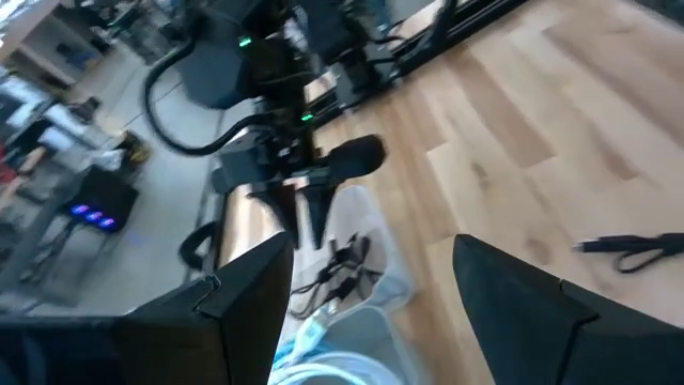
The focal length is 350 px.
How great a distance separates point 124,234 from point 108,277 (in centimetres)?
44.8

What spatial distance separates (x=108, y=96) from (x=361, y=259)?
5.773 metres

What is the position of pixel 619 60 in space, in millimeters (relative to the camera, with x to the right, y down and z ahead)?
(333, -164, 414)

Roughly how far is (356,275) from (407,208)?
0.113 m

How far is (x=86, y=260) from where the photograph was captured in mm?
3200

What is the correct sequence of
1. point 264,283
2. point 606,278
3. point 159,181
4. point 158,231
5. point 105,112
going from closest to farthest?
point 264,283
point 606,278
point 158,231
point 159,181
point 105,112

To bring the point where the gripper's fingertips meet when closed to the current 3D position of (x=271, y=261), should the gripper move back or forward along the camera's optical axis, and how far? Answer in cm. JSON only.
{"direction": "back", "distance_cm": 2.5}

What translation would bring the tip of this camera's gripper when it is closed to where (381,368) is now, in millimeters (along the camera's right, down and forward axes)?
(20, 121, 170)

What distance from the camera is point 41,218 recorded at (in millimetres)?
2918

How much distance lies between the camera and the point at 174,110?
4.350 metres

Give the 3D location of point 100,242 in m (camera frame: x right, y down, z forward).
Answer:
(-2.382, 0.456, 3.354)

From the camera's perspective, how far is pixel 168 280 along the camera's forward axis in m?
2.346

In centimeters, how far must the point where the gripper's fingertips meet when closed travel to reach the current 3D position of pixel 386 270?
33.1

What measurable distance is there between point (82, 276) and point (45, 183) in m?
0.922

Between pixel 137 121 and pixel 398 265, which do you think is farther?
pixel 137 121

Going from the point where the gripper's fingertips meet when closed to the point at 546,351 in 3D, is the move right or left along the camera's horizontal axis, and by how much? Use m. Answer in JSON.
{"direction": "right", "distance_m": 0.028}

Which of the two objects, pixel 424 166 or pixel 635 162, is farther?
pixel 424 166

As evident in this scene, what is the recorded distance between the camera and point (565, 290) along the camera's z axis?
0.069m

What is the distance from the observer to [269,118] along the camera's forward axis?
0.321 m

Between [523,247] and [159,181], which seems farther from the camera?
[159,181]

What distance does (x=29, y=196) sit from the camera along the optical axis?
3.040 meters

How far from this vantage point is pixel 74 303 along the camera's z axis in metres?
2.943

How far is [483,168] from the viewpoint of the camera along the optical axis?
1.430ft

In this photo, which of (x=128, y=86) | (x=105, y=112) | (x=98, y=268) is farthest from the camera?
(x=128, y=86)

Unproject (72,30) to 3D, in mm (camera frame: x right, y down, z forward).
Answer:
(-3744, -2268, 4708)

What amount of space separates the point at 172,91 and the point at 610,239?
5436mm

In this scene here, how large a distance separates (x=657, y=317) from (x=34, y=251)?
382.1cm
